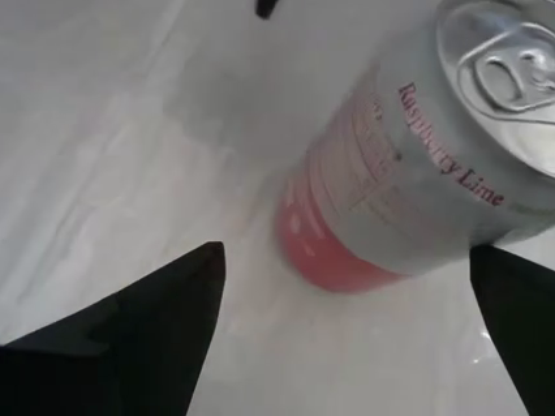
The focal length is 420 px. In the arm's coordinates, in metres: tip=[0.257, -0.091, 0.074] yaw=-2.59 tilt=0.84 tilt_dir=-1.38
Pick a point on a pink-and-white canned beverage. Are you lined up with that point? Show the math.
Pink-and-white canned beverage: pixel (478, 133)
Spot straight below the gripper: (263, 304)
Offset right in the image ≈ 0.007 m
Offset up in the image ≈ 0.015 m
Image right, in the arm's axes = (cos(yaw), sin(yaw)) = (cos(-2.59), sin(-2.59)) = (-0.852, -0.524)
Image up, in the arm's axes = (-sin(yaw), cos(yaw)) = (0.524, -0.852)
Move = offset right * image right + offset up * image up = 0.007 * (-0.852, -0.524) + 0.015 * (0.524, -0.852) = (0.002, -0.016) m
New position = tip + move = (0.257, -0.091) + (0.002, -0.016) = (0.259, -0.107) m
Length of the move = sqrt(0.002^2 + (-0.016)^2) = 0.016 m
Lined up (within 0.02 m)? 0.016 < 0.02, so yes
